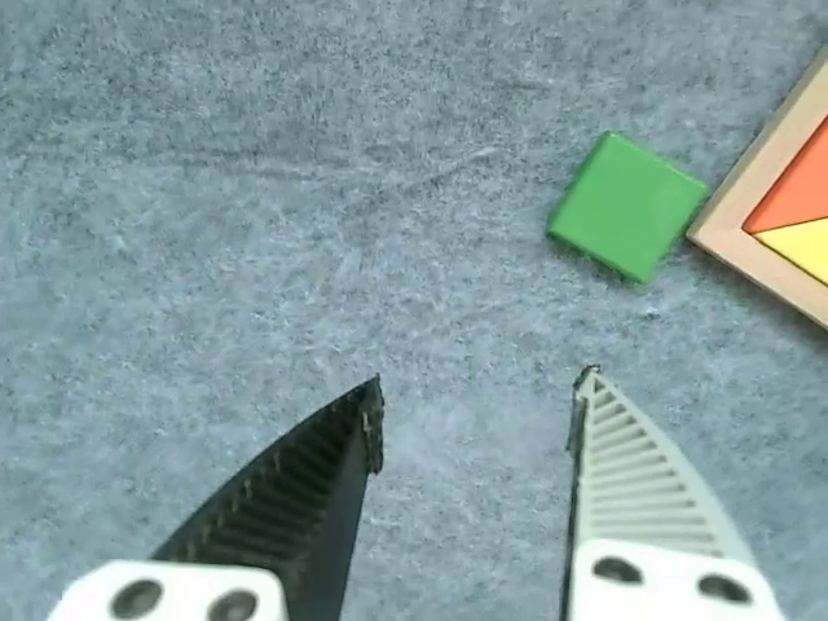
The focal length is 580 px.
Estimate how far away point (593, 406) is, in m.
0.114
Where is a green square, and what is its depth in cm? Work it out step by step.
Position in the image: (628, 208)
Edges: (595, 258), (660, 156)
Size in pixels = sqrt((660 - 595)**2 + (258 - 156)**2) = 121 px
Actual size ~ 3.5 cm
Depth = focal length * actual size / size in pixels = 580 * 3.5 / 121 = 16.8 cm
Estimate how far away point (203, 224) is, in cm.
20.0
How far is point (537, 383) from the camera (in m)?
0.202
